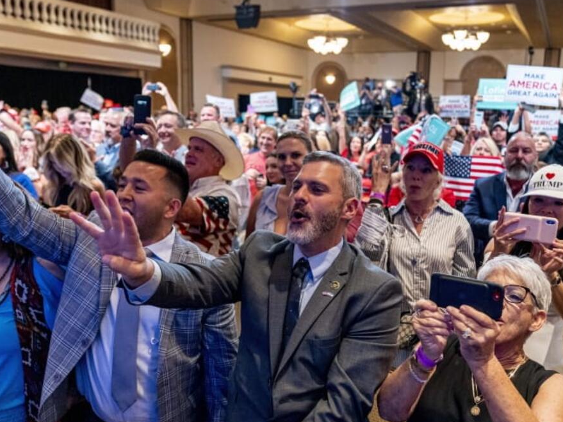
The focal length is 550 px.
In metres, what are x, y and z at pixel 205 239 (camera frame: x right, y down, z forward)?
(-0.36, 0.13, 2.63)

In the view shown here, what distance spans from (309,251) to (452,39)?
1465cm

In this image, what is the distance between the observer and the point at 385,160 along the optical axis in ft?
9.20

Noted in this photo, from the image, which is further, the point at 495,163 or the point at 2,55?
the point at 2,55

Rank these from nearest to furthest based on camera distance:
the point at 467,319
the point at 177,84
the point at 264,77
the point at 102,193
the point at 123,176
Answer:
the point at 467,319 → the point at 123,176 → the point at 102,193 → the point at 177,84 → the point at 264,77

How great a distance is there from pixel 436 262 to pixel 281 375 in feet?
3.69

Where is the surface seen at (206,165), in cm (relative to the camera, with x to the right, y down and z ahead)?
(-41, -25, 303)

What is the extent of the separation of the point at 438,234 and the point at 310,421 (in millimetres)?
1250

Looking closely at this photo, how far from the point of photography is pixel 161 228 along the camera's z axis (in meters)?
1.81

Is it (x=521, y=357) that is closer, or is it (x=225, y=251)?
(x=521, y=357)

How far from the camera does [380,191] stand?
2547 mm

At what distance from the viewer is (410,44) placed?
17.9 metres

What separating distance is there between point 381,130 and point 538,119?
10.7 ft

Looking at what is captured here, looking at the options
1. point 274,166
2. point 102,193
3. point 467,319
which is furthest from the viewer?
point 274,166

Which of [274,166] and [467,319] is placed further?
[274,166]

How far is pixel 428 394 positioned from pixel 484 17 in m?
15.5

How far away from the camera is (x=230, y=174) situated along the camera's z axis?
315 centimetres

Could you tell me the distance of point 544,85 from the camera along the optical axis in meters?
5.48

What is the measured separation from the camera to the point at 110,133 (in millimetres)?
5220

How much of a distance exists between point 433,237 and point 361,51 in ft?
63.7

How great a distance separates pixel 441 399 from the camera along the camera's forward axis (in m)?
1.43

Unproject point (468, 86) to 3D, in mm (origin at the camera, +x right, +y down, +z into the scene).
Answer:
(6652, -4441, 19098)

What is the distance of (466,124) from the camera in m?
11.7
